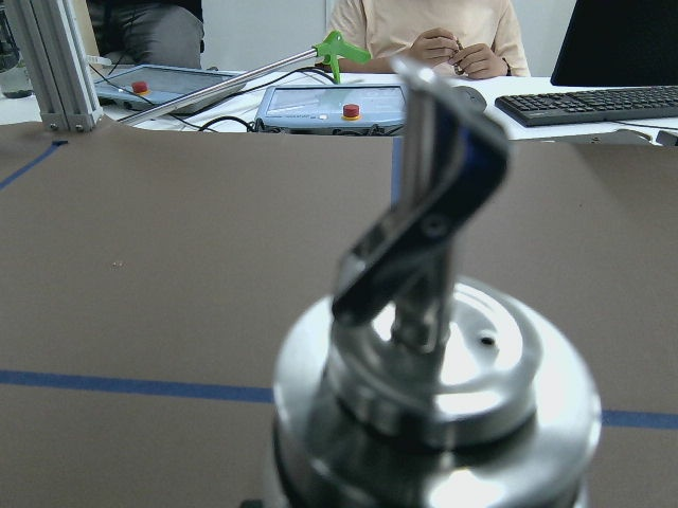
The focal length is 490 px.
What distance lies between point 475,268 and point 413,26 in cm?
113.0

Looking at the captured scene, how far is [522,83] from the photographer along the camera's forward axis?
116.2 cm

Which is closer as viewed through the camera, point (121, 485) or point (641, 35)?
point (121, 485)

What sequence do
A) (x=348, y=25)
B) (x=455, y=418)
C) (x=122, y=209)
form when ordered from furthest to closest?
(x=348, y=25) → (x=122, y=209) → (x=455, y=418)

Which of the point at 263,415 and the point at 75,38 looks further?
the point at 75,38

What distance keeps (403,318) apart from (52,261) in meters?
0.392

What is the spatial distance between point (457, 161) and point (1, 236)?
1.540 ft

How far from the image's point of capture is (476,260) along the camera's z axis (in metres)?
0.389

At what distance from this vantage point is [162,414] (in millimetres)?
267

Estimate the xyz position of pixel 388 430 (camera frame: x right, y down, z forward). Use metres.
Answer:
(0.007, 0.025, 0.069)

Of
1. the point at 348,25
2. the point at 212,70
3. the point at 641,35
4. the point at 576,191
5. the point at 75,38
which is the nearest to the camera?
the point at 576,191

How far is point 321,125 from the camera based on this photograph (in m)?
0.849

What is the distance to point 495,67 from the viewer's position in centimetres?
118.3

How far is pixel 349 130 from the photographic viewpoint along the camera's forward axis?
844mm

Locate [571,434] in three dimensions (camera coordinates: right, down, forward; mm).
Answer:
(33, 26, 69)

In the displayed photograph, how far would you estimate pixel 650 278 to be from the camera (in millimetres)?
370

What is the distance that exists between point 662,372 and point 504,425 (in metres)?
0.287

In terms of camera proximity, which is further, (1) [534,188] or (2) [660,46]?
(2) [660,46]

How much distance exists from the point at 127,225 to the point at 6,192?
0.510 feet

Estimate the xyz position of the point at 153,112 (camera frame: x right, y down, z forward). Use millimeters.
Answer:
(-338, -252, 883)

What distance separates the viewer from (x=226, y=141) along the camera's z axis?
23.35 inches

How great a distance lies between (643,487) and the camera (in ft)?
0.767

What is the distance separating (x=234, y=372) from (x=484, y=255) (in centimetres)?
21.8
